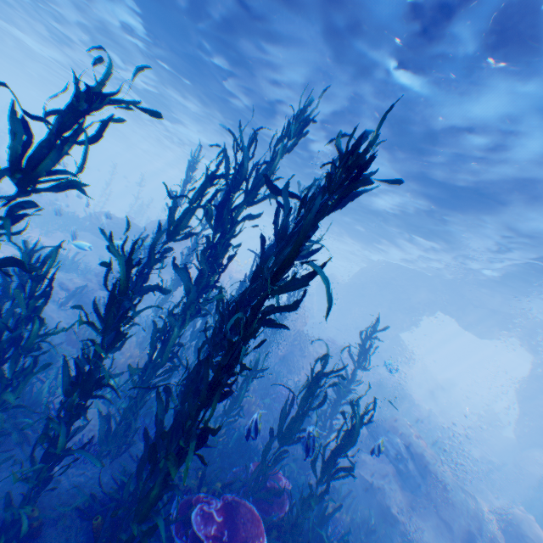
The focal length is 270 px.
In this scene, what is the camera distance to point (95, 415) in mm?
6934

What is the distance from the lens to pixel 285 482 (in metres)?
6.63

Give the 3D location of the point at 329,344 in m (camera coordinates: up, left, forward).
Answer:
(-4.99, -3.95, 18.47)

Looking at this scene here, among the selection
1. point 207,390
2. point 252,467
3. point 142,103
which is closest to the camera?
point 207,390

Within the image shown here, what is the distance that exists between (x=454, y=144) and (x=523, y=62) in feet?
11.4

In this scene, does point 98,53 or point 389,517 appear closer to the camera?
point 389,517

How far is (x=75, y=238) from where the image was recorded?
11.2 m

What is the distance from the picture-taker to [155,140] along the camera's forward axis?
116 ft

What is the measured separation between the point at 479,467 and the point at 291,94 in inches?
1073

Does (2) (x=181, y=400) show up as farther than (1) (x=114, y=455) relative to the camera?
No

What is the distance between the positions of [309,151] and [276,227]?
43.7 feet

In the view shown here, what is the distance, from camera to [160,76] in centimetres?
1638

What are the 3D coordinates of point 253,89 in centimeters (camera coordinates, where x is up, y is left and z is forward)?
(844, 85, 1259)

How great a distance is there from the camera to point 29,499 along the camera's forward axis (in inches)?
160

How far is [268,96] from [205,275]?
35.3ft

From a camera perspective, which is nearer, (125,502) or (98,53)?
(125,502)

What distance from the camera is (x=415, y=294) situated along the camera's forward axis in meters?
29.3

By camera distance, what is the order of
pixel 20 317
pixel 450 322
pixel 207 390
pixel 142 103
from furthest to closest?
pixel 450 322
pixel 142 103
pixel 20 317
pixel 207 390

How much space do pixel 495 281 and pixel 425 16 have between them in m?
20.4

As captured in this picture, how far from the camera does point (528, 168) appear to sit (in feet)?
28.9

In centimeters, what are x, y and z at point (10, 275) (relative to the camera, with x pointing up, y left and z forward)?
(-5, 323, 336)

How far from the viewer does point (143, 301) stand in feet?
59.7

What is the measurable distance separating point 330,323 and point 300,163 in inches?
781
